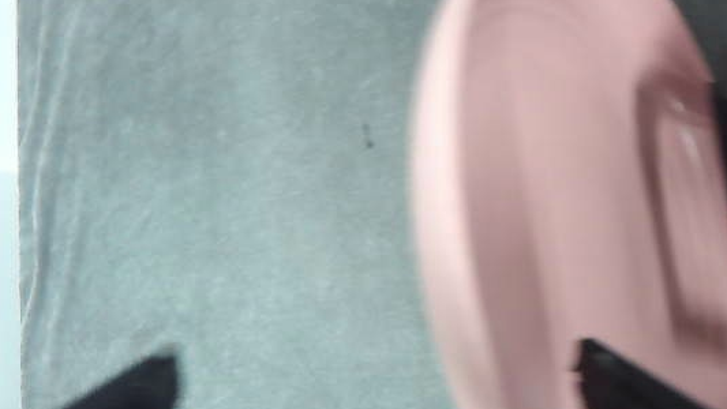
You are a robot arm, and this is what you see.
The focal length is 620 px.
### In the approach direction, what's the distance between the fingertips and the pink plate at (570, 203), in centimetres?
About 10.3cm.

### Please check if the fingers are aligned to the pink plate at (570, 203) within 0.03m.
No.

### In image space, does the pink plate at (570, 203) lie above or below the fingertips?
Above.

